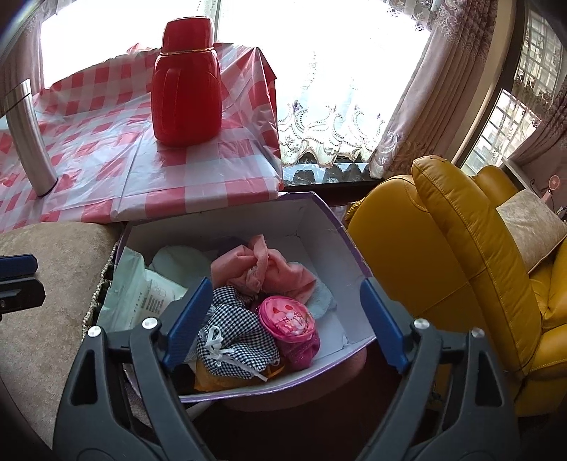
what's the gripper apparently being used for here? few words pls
handling soft items in a box

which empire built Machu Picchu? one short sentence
The Inca Empire built Machu Picchu.

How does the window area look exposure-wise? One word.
Overexposed

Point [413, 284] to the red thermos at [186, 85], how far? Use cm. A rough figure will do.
63 centimetres

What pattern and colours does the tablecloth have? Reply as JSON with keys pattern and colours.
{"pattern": "checked", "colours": ["red", "white"]}

